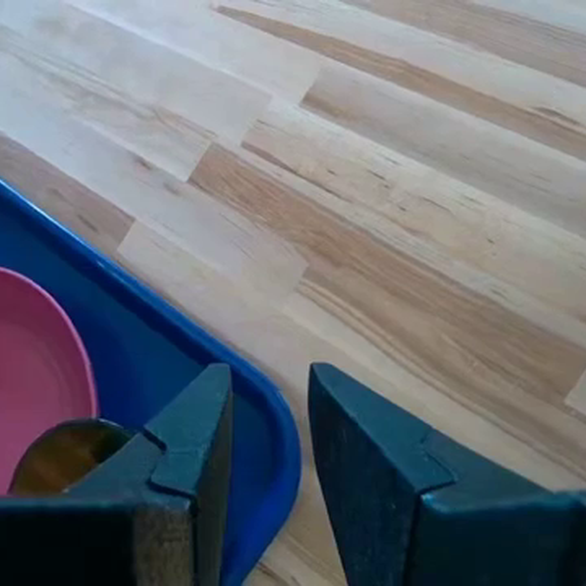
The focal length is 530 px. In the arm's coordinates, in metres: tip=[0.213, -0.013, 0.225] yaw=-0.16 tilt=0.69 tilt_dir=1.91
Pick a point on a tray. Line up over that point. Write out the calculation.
Tray: at (152, 349)
Going straight down, the gripper lands at: (381, 408)
Gap right in the image ≈ -0.159 m
Gap up in the image ≈ 0.043 m
Image right, in the arm's axes = (cos(yaw), sin(yaw)) = (cos(-0.16), sin(-0.16)) = (0.987, -0.159)
Image up, in the arm's axes = (-sin(yaw), cos(yaw)) = (0.159, 0.987)
Move = gap right * image right + gap up * image up = -0.159 * (0.987, -0.159) + 0.043 * (0.159, 0.987) = (-0.150, 0.068) m
Goal = tip + move = (0.213, -0.013) + (-0.150, 0.068) = (0.063, 0.055) m
Distance to move = sqrt((-0.150)^2 + 0.068^2) = 0.165 m
Lined up before moving (within 0.02 m)? 0.165 >= 0.02, so no
